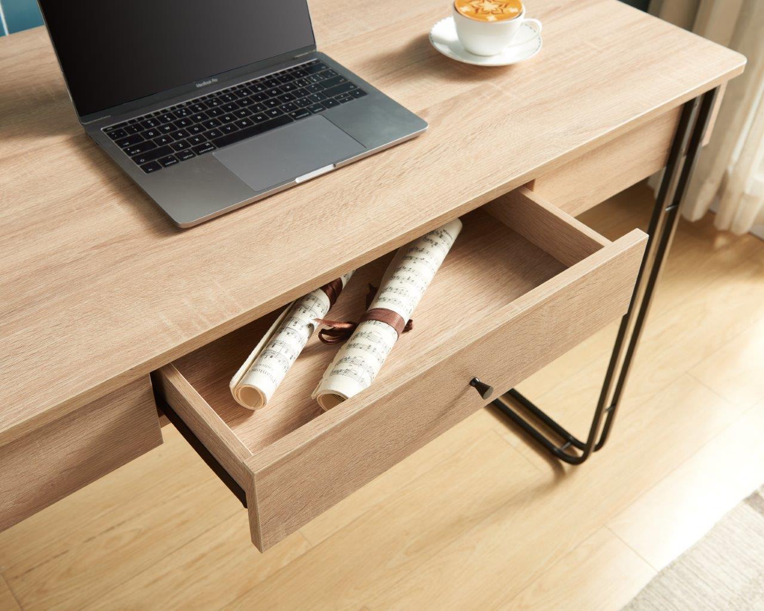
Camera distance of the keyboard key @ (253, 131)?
About 4.1 feet.
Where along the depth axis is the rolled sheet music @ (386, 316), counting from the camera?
About 3.9 feet.
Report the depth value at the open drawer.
About 3.6 feet.
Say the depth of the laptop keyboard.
About 4.1 feet.
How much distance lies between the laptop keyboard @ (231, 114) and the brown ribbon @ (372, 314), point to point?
About 0.9 feet.
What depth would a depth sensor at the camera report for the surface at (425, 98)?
About 4.3 feet.
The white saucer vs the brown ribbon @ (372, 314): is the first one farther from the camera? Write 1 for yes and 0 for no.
1
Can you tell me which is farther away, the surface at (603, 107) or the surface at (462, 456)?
The surface at (462, 456).
